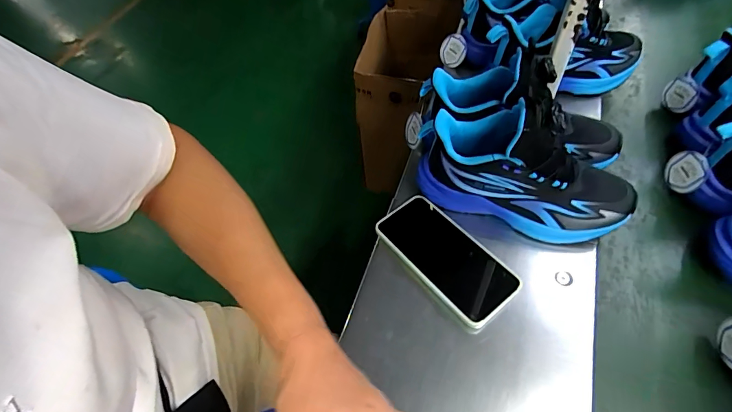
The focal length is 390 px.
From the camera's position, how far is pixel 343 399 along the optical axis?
240mm

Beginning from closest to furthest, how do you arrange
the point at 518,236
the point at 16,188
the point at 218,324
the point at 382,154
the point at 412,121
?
the point at 16,188
the point at 218,324
the point at 518,236
the point at 412,121
the point at 382,154

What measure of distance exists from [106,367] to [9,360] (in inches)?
1.74

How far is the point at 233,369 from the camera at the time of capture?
1.291 feet

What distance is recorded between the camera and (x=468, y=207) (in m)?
0.464

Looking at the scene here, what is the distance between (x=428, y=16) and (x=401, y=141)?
36.2 centimetres

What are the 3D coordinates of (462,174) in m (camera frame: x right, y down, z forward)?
(0.105, -0.035, 0.426)

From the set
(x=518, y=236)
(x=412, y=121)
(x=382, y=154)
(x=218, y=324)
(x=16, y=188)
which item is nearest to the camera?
(x=16, y=188)

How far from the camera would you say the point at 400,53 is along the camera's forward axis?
4.270 feet

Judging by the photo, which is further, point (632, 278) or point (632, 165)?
point (632, 165)

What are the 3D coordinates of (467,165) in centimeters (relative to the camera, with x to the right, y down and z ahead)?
(10.8, -4.3, 41.5)

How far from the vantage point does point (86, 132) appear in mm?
226

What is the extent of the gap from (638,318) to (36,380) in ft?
1.622

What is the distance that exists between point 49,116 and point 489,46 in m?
0.560

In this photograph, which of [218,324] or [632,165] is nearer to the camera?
[218,324]

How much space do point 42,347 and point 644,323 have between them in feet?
1.645

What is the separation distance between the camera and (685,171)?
467mm

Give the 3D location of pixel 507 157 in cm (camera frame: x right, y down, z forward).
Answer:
(13.9, -4.7, 38.4)

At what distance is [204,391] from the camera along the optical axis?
0.332 m

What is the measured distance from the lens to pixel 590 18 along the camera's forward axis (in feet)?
1.604

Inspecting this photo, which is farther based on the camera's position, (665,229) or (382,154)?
(382,154)

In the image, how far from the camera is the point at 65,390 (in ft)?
0.607

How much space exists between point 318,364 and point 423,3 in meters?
1.110
